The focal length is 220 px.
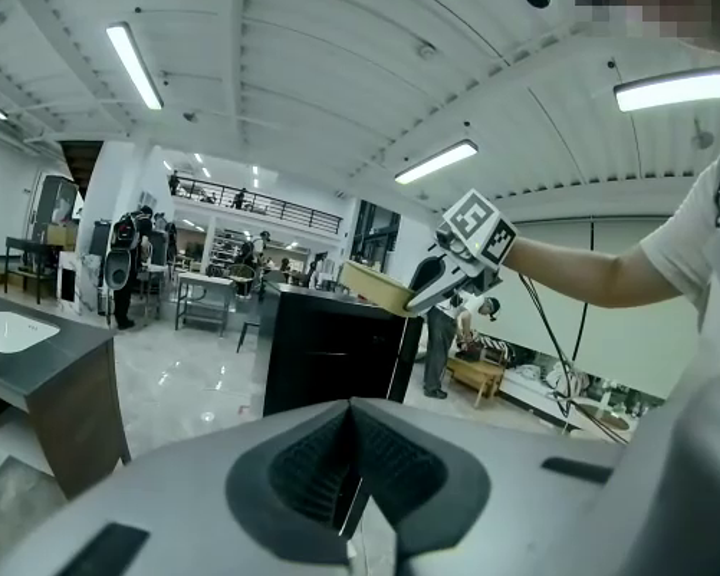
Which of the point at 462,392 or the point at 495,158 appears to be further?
the point at 462,392

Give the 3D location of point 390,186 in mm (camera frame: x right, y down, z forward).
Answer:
(545, -1807, 3645)

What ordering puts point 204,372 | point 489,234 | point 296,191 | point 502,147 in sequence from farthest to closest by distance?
point 296,191, point 502,147, point 204,372, point 489,234

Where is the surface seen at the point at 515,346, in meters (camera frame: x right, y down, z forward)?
(2.308, 0.860, 2.809)

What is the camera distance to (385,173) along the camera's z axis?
3226mm

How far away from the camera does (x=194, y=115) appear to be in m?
1.64

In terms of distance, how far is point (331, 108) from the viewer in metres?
2.01

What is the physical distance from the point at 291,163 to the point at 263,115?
3.464 ft

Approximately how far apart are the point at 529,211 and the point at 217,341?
4811 millimetres

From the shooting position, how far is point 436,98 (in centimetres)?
163.1

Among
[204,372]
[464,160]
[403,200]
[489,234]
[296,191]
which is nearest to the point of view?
[489,234]

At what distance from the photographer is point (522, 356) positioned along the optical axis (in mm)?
2791

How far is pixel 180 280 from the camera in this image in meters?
2.42

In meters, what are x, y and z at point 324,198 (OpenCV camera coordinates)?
(-0.830, -2.107, 4.871)

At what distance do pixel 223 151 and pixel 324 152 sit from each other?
1693 mm

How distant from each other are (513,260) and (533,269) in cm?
3.8

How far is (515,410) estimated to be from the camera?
7.429 ft

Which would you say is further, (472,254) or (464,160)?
(464,160)

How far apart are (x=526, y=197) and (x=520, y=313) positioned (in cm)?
176.0

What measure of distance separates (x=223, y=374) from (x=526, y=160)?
4.13 m

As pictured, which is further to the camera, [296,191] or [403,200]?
[296,191]

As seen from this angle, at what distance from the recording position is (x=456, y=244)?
0.981 feet

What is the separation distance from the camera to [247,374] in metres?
1.99
